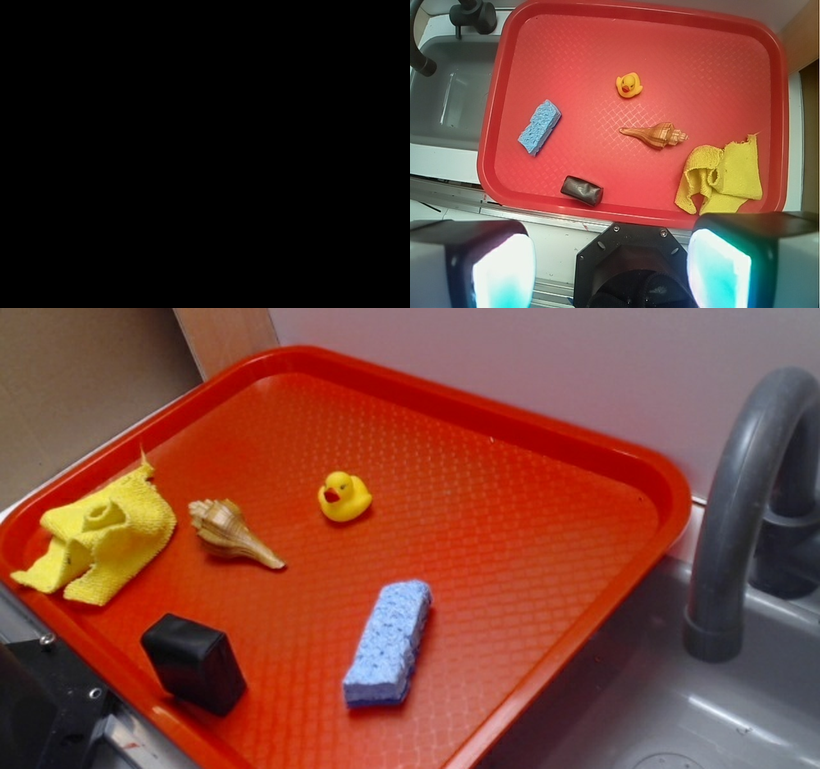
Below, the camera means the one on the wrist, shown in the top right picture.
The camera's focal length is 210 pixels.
<question>Depth reading at the rubber duck seen at (628,84)? I need it in m.</question>
<answer>0.270 metres</answer>
<question>Give me the range from the camera to the seashell seen at (656,135). I need it in m.</question>
<answer>0.262 metres</answer>
<question>0.5 metres — is the blue sponge seen at (539,126) closer than that to the camera? (yes/no)</question>
<answer>yes</answer>
